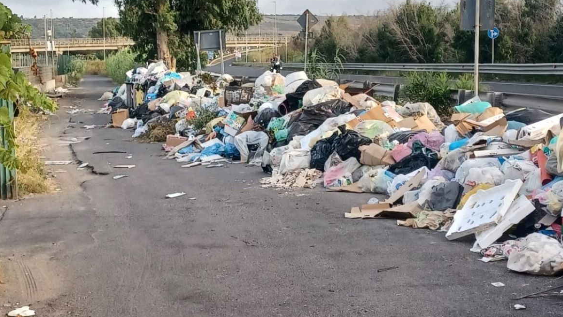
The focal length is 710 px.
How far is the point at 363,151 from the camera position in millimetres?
9947

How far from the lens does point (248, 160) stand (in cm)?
1283

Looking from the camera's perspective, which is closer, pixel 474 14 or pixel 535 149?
pixel 535 149

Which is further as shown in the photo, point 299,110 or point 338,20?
point 338,20

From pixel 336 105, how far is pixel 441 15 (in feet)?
98.1

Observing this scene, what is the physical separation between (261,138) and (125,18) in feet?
75.6

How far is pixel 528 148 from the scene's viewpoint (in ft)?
27.5

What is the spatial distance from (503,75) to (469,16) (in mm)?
19291

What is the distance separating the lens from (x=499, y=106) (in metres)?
14.4

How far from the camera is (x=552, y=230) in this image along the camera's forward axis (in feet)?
20.8

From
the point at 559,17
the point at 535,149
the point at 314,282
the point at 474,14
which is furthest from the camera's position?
the point at 559,17

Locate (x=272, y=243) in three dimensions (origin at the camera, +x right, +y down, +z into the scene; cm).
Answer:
(-9, 85, 706)

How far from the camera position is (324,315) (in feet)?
16.3

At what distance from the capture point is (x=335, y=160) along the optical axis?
34.0ft

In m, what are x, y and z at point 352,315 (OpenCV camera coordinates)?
(0.50, 1.10, 4.95)

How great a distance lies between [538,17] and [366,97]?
24017 millimetres

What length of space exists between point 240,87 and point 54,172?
21.9 ft

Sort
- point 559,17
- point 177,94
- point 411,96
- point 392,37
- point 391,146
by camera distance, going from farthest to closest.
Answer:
point 392,37 → point 559,17 → point 177,94 → point 411,96 → point 391,146

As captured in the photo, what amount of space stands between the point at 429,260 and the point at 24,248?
4.03 metres

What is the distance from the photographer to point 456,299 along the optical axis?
17.0ft

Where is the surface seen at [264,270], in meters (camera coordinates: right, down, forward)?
(-0.15, 0.97, 6.14)

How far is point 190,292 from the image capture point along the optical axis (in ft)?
18.4

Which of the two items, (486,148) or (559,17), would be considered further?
(559,17)
